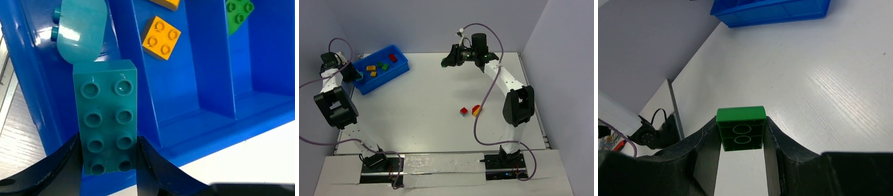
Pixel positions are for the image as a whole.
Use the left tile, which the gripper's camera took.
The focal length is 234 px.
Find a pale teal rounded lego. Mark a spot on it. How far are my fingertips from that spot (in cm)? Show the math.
Where the fingertips would meet: at (110, 139), depth ≈ 14.9 cm
Pale teal rounded lego: at (82, 23), depth ≈ 19.1 cm
Ahead = object depth - fingertip depth = 19.1 - 14.9 = 4.2 cm
Right of the fingertips ≈ -2.4 cm
Down from the fingertips ≈ -9.0 cm
Distance = √(ahead² + right² + down²) = √(4.2² + (-2.4)² + (-9.0)²) = 10.2 cm
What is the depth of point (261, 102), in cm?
25.5
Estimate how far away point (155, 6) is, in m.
0.24
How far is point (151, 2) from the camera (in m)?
0.23
